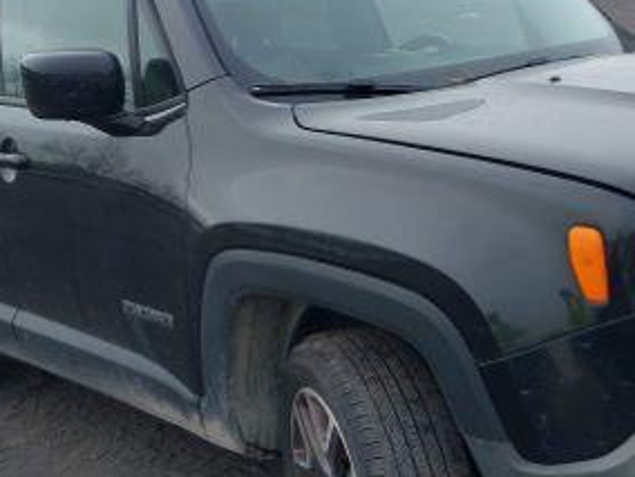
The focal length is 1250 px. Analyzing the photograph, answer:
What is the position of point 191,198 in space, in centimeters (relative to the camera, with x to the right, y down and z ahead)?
(-33, -11, 334)

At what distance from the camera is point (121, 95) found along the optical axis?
11.6ft

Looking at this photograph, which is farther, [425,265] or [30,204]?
[30,204]

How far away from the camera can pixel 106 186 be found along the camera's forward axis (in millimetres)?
3664

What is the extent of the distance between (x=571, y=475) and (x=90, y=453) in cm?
246

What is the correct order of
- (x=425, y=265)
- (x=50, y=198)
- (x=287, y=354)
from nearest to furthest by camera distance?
(x=425, y=265) → (x=287, y=354) → (x=50, y=198)

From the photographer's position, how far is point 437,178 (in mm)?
2736

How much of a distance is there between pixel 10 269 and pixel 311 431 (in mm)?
1565

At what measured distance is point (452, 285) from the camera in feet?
8.70

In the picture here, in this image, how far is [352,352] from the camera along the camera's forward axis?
2.99 meters

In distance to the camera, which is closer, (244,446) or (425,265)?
(425,265)

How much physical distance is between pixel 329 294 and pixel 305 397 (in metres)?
0.37

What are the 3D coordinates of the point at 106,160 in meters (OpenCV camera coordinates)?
(-0.61, -0.23, 3.65)

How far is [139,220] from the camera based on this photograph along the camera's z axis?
3.55m

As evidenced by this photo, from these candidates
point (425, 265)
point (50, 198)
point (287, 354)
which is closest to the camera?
point (425, 265)

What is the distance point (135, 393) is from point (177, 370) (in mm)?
304

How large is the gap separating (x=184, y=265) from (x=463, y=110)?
2.85 feet

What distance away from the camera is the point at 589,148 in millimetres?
2694

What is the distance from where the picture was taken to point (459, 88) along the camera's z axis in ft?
11.3

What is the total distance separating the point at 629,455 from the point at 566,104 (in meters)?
0.96

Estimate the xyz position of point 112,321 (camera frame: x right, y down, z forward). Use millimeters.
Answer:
(-624, 254, 3843)

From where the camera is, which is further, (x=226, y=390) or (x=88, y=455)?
(x=88, y=455)

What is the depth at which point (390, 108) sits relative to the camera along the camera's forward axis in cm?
321
